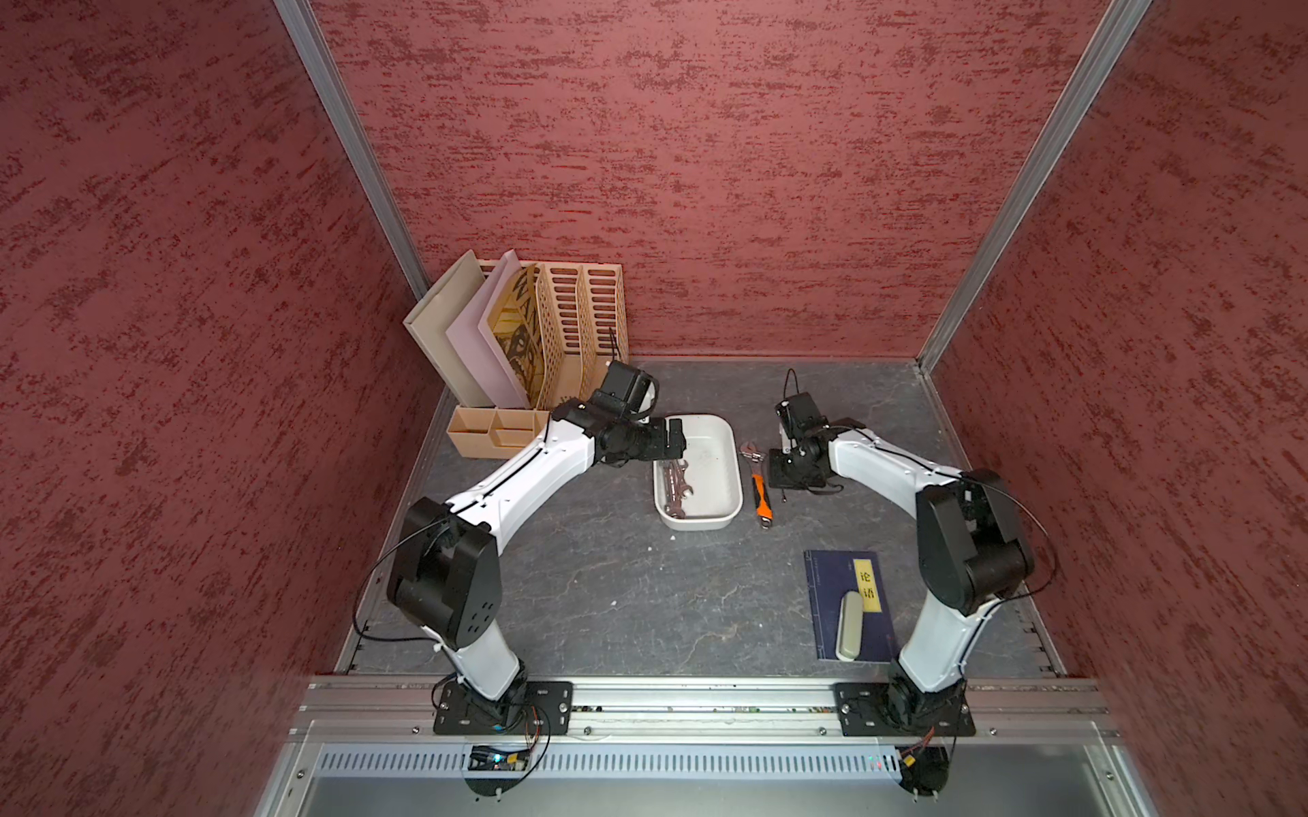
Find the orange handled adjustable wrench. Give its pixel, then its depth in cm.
(764, 513), 96.1 cm
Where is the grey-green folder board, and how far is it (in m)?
(429, 325), 0.890 m
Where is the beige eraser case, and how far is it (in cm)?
(850, 638), 79.3 cm
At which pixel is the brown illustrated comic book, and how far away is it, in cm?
(520, 321), 101.2 cm
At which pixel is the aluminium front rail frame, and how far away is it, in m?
(633, 746), 0.744 m
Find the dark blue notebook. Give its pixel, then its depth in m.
(832, 575), 0.888 m
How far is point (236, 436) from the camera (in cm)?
63.5
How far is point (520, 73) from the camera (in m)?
0.779
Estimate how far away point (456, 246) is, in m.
1.025
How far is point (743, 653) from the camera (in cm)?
81.1
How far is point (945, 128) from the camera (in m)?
0.844
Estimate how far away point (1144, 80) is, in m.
0.706
